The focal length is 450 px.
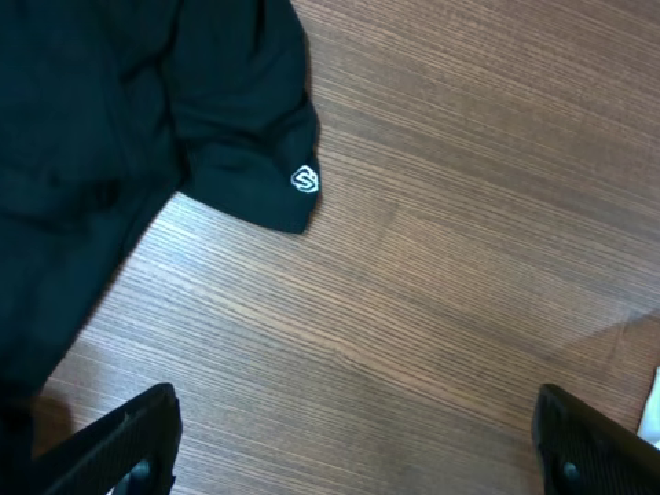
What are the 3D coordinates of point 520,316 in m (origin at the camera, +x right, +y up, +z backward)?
(0.118, -0.043, -0.267)

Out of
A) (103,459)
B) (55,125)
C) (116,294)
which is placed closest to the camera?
(103,459)

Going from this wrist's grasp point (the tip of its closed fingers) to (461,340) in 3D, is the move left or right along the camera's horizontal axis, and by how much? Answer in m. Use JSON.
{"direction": "right", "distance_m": 0.074}

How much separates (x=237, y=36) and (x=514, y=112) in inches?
6.88

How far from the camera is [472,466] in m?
0.26

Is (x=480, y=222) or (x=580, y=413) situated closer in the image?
(x=580, y=413)

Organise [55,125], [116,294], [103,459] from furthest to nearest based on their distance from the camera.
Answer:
[116,294]
[55,125]
[103,459]

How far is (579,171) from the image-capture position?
27.3cm

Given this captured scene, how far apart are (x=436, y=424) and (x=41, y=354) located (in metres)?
0.23

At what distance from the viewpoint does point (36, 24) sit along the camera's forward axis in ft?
0.83

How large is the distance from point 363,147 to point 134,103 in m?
0.13

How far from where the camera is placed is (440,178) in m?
0.27

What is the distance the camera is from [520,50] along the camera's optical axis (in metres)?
0.28

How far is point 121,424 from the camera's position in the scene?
0.08m

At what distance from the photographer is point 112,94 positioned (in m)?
0.24

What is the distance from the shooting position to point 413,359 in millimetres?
264

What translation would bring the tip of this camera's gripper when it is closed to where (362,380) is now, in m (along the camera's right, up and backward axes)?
(0.014, -0.045, -0.168)

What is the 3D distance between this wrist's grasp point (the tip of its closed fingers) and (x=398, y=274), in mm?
176

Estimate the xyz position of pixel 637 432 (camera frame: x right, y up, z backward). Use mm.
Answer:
(194, -117, -265)

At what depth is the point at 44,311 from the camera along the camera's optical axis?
25.5 cm

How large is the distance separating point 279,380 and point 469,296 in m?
0.12

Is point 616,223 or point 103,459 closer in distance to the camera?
point 103,459

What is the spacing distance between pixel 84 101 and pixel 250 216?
0.10 meters

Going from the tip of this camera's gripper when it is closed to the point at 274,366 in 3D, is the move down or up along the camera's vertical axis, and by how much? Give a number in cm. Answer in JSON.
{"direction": "down", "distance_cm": 3.5}

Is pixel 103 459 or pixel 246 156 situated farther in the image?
pixel 246 156

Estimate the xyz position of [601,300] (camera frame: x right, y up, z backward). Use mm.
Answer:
(172, -34, -269)

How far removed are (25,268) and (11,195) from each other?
1.56 inches
